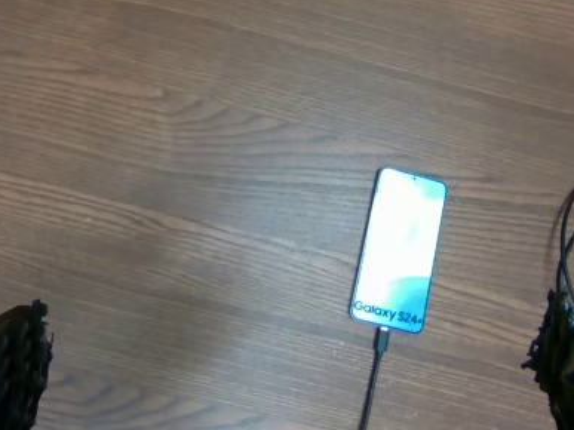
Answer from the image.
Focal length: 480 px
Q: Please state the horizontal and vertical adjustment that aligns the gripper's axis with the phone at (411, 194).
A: right: 5.4 inches / down: 7.0 inches
